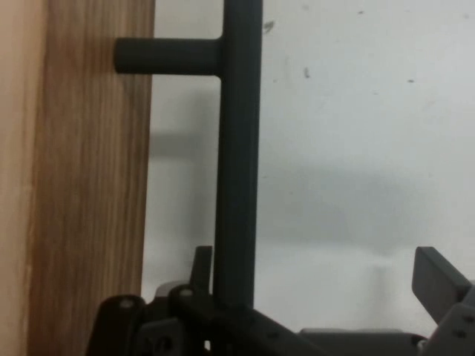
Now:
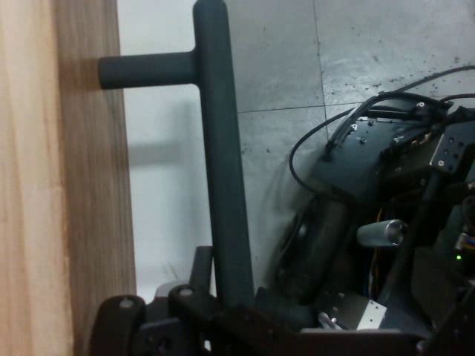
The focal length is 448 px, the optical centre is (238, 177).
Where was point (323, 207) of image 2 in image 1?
out of view
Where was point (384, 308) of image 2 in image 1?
out of view
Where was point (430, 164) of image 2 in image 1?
out of view
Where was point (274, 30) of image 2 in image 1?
out of view
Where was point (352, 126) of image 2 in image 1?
out of view
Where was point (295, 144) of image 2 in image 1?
out of view
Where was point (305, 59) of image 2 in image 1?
out of view
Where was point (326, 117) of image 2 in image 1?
out of view
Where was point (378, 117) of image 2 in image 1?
out of view
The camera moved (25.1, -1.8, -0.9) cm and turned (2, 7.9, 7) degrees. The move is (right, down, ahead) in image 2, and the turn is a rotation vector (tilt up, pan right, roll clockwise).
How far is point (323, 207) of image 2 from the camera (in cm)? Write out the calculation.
Match in image 1: out of view, so can't triangulate
Depth by eye ≈ 67.9 cm
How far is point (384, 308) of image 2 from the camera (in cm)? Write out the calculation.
Match in image 1: out of view, so can't triangulate
Depth by eye ≈ 50.9 cm
